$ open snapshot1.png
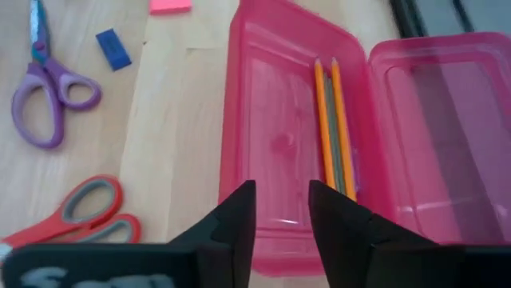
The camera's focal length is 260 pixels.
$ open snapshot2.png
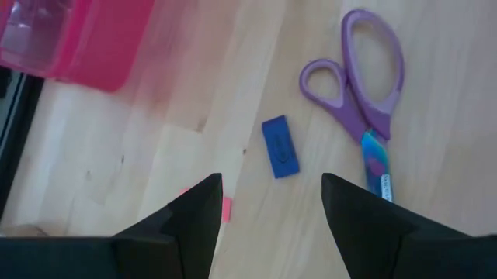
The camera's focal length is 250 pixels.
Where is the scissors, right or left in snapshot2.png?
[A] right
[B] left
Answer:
A
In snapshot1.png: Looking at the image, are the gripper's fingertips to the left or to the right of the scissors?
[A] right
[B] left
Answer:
A
